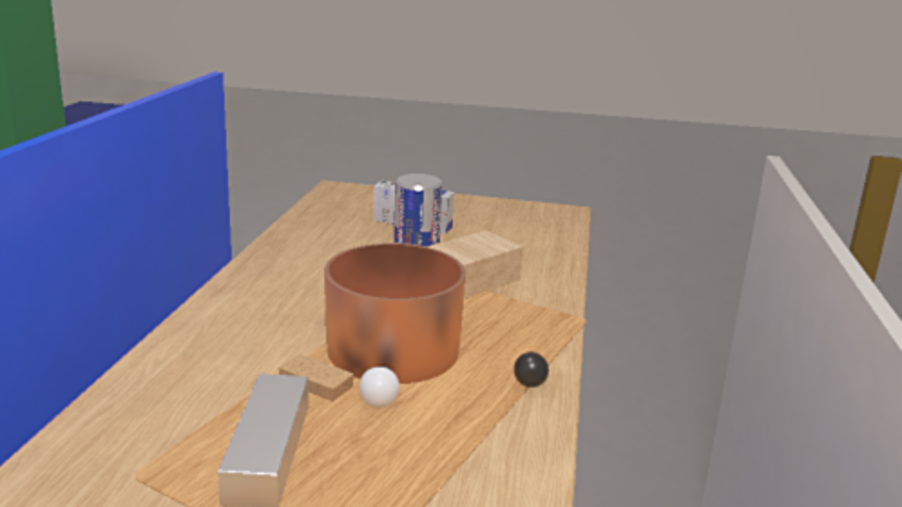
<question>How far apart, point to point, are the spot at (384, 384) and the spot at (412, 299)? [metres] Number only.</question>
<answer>0.095</answer>
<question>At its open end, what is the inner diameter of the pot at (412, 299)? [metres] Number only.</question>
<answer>0.155</answer>
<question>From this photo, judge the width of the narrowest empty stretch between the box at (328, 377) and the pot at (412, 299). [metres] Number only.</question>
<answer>0.016</answer>
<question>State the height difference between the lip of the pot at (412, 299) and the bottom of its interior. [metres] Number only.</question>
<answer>0.099</answer>
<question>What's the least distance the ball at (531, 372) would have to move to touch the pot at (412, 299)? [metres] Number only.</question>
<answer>0.071</answer>
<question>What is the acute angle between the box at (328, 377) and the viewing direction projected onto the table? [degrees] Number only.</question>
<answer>62</answer>
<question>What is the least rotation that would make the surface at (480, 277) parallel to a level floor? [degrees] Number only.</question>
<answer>90</answer>
